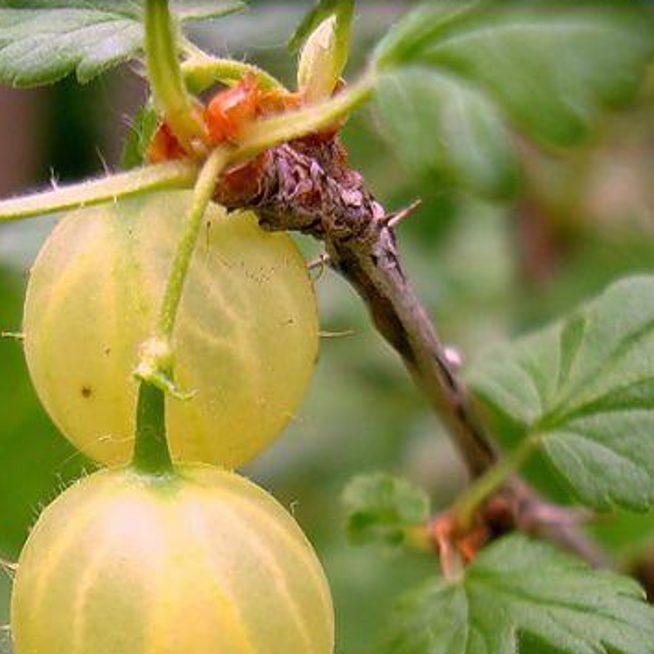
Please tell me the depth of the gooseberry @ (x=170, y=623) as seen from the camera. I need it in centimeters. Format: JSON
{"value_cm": 9.8}
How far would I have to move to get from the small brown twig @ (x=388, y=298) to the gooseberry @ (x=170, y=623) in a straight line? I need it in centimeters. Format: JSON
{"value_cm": 2.2}
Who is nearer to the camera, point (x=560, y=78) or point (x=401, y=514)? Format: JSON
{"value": "point (x=560, y=78)"}
